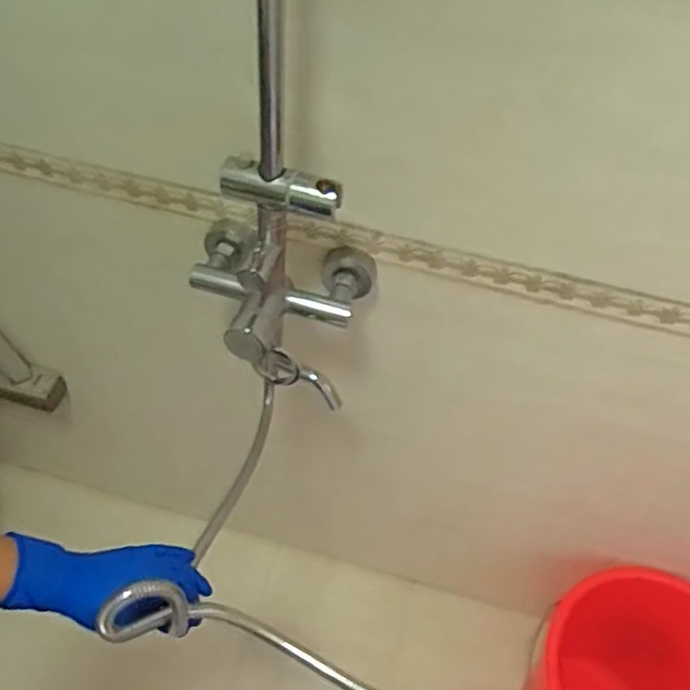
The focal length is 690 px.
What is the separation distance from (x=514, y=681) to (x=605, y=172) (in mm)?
986

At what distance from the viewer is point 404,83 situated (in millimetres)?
638

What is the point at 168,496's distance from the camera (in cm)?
153.9

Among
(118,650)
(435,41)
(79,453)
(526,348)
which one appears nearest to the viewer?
(435,41)

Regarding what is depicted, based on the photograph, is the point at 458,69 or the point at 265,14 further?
the point at 458,69

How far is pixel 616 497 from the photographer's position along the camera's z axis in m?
1.036

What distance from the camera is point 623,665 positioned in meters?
1.247

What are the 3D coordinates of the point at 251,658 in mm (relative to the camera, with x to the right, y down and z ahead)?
(-177, 592, 1302)

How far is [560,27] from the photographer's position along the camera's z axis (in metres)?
0.583

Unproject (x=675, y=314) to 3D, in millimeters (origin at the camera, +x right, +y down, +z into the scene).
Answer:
(359, -33, 747)

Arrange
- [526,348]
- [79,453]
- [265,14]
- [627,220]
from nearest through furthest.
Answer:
[265,14]
[627,220]
[526,348]
[79,453]

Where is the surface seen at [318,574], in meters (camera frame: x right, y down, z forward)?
(-0.054, 0.467, 1.401)

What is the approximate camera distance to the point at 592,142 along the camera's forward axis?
64.9cm

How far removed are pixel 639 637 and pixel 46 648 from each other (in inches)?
40.71

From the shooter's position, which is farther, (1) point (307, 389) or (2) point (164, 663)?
(2) point (164, 663)

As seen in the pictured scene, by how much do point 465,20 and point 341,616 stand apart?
1.122 meters

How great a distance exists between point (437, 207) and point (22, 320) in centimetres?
78.9

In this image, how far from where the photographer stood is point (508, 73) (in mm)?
622

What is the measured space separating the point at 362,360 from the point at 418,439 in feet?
0.556

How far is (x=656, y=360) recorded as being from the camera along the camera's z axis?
0.829m

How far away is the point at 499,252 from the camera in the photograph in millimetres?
749

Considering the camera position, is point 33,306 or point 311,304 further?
point 33,306

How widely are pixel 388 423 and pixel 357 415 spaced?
4.7 cm
